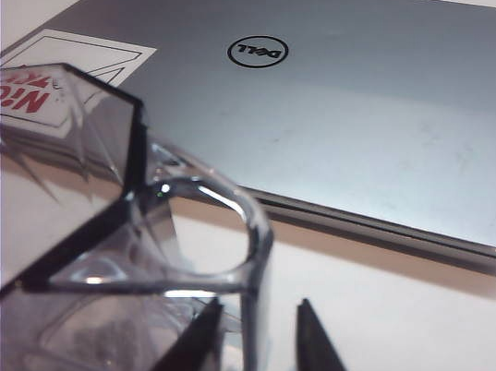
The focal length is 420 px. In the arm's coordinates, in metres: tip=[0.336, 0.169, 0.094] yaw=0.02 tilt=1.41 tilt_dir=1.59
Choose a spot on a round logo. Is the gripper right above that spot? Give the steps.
Round logo: at (258, 51)
Going straight down, the gripper lands: below the image
Gap right in the image ≈ -0.022 m
Gap up in the image ≈ 0.203 m
Image right, in the arm's axes = (cos(yaw), sin(yaw)) = (cos(0.02), sin(0.02)) = (1.000, 0.020)
Image up, in the arm's axes = (-sin(yaw), cos(yaw)) = (-0.020, 1.000)
Move = gap right × image right + gap up × image up = -0.022 × (1.000, 0.020) + 0.203 × (-0.020, 1.000) = (-0.026, 0.203) m
Goal = tip + move = (0.336, 0.169) + (-0.026, 0.203) = (0.310, 0.372) m
Length of the move = √((-0.026)² + 0.203²) = 0.205 m
Lined up (within 0.02 m)? 0.205 ≥ 0.02, so no
